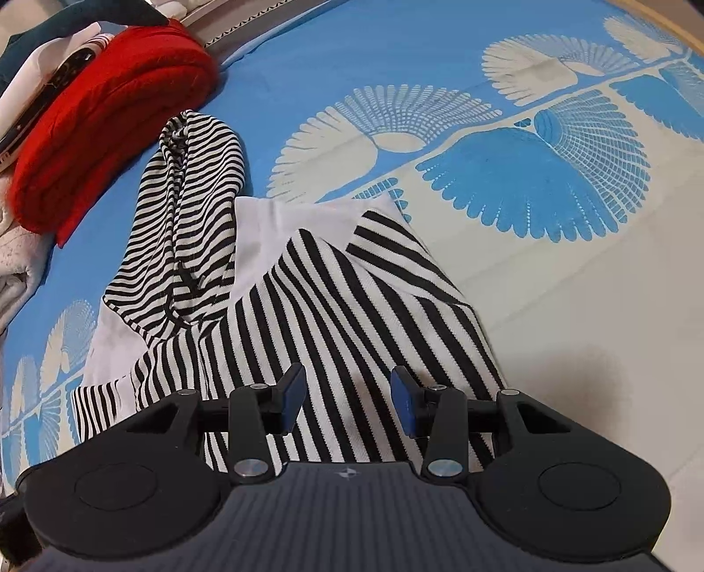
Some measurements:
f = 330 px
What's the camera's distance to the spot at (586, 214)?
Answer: 216 mm.
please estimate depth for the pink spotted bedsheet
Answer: Not visible.
